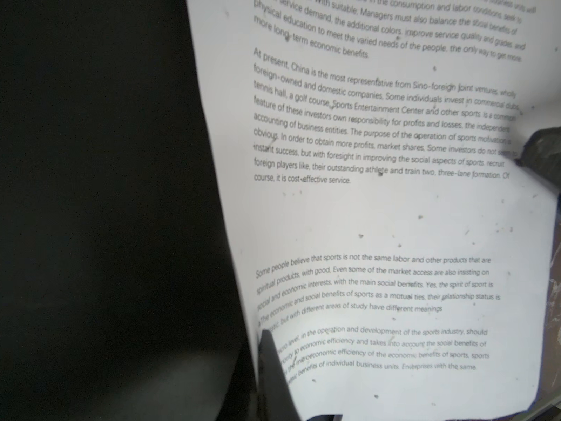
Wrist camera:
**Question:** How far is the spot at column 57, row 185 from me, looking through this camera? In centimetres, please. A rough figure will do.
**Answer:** roughly 7 centimetres

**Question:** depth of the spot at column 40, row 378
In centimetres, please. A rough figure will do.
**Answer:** roughly 7 centimetres

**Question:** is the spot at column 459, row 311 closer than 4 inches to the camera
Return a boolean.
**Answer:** false

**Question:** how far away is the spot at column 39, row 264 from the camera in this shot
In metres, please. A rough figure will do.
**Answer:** roughly 0.07 metres

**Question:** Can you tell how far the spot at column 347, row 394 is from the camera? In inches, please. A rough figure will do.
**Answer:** roughly 5 inches

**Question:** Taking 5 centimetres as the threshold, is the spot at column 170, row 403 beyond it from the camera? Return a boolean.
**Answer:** true

